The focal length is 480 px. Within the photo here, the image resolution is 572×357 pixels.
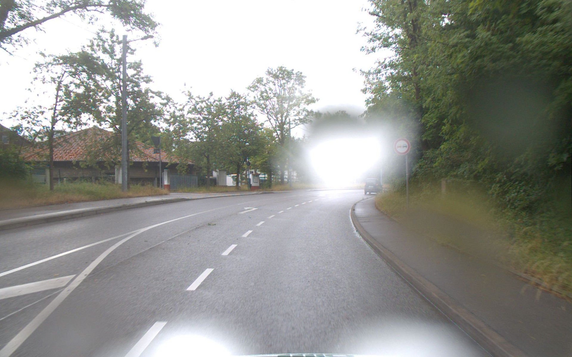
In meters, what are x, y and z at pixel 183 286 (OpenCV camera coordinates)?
(-1.48, 1.47, 6.66)

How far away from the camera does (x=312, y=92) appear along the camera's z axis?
6971 cm

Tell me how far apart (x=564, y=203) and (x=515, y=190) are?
3.36 m

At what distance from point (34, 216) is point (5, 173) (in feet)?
24.1

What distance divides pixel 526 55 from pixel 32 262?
8446 mm

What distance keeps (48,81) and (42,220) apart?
33.0ft

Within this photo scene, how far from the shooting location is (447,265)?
7.86 meters

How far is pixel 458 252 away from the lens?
9.04 meters

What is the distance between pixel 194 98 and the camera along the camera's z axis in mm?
41880

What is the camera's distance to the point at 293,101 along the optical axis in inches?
2506

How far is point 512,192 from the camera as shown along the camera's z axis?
1104 cm

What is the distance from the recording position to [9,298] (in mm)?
5951

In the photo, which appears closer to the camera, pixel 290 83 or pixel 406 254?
pixel 406 254

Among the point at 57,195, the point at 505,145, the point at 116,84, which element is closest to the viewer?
the point at 505,145

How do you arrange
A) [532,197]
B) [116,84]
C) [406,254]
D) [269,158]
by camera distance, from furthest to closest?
[269,158], [116,84], [532,197], [406,254]

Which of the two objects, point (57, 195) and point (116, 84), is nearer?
point (57, 195)

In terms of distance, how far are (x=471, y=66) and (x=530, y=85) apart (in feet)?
5.86

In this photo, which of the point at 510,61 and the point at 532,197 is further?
the point at 532,197

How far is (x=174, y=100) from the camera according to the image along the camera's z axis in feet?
94.7

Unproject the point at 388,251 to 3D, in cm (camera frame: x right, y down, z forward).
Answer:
(199, 147, 976)

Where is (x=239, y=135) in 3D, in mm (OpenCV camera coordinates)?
(-4813, -3656, 45666)

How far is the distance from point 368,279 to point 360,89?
36.3 m

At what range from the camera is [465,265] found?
7.76m
